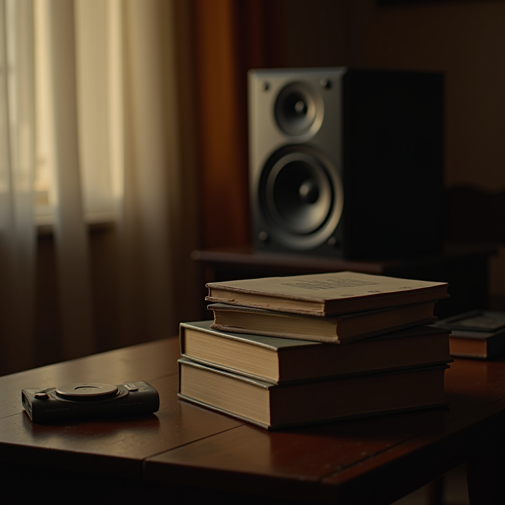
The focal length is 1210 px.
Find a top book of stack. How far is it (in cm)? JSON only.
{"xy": [326, 292], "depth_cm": 102.3}
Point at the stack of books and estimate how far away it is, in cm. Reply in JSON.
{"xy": [316, 348], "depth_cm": 99.8}
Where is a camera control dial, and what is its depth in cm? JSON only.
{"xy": [86, 390], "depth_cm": 105.6}
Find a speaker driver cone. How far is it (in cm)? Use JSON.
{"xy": [301, 196], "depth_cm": 182.9}
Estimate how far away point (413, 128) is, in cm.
180.7
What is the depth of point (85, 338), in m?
2.004
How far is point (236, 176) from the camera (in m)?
2.384
